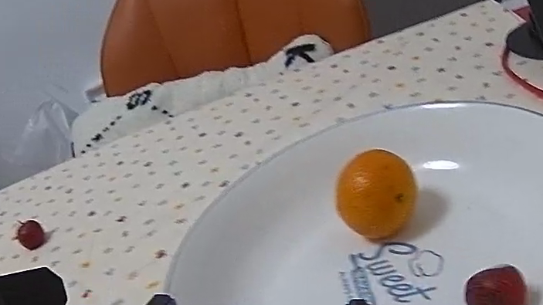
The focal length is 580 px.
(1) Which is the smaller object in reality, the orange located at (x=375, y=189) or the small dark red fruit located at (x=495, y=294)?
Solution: The small dark red fruit
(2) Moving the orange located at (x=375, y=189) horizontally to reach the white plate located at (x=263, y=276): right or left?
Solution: Left
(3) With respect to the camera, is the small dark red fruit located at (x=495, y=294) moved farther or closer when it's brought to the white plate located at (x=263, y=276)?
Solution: Farther
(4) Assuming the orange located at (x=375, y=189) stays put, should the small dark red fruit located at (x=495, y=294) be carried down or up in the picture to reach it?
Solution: Up
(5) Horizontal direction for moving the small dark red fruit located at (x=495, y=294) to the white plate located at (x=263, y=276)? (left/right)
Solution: Left
